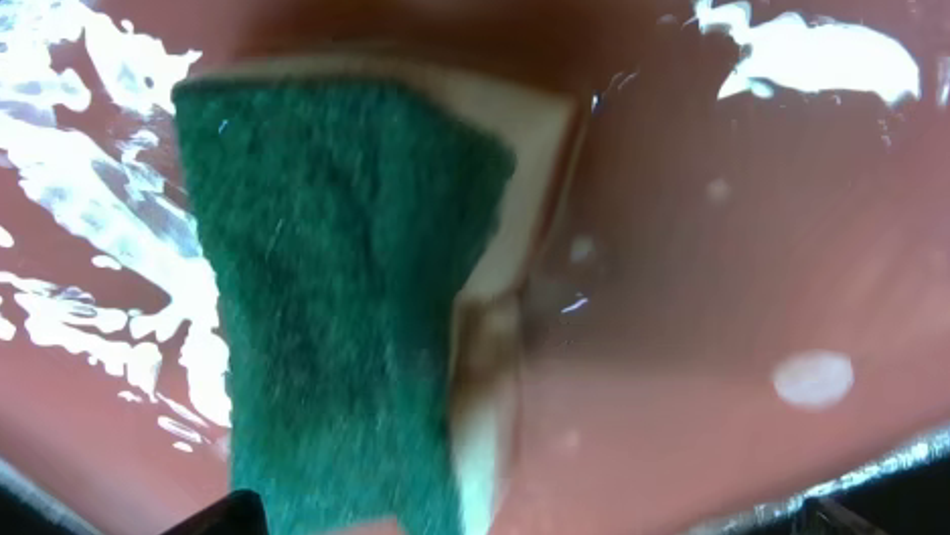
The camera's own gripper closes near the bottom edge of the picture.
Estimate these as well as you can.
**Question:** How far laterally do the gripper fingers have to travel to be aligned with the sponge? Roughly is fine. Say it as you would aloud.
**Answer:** Two centimetres to the left

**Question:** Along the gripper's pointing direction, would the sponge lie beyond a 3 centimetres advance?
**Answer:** No

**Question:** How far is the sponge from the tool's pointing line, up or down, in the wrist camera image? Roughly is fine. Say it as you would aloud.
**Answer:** Four centimetres up

